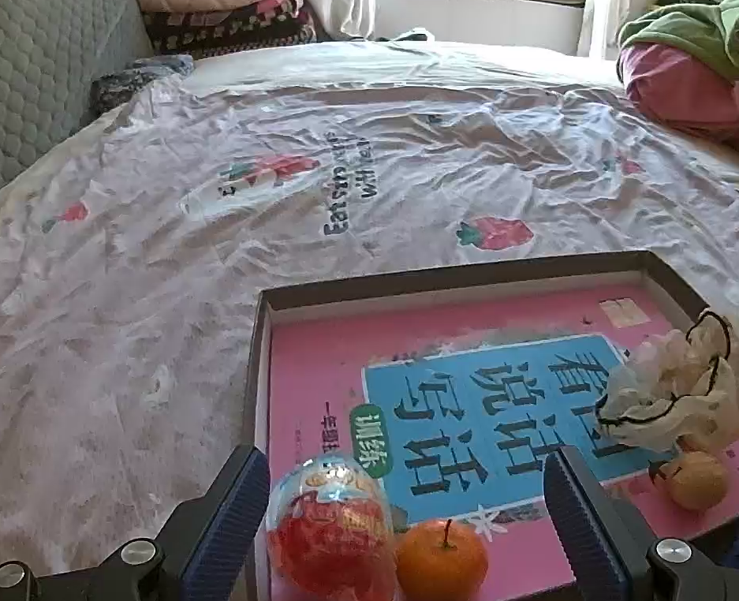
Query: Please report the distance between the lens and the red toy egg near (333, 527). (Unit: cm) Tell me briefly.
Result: 16.2 cm from the camera.
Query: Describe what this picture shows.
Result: A robot gripper is over a shallow tray on a bed, and the tray holds a pink book with Chinese writing, a shiny red egg-shaped item, a small orange fruit, a pale round fruit and a crumpled cream-coloured item with dark edging.
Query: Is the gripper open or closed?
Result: The gripper is open, with its two fingers spread apart.
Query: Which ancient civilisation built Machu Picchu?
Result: The Inca
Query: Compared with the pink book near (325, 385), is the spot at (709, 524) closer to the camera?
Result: Yes
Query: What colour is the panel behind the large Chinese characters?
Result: Light blue
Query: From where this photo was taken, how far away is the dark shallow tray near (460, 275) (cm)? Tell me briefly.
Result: Looks like 34.4 cm.
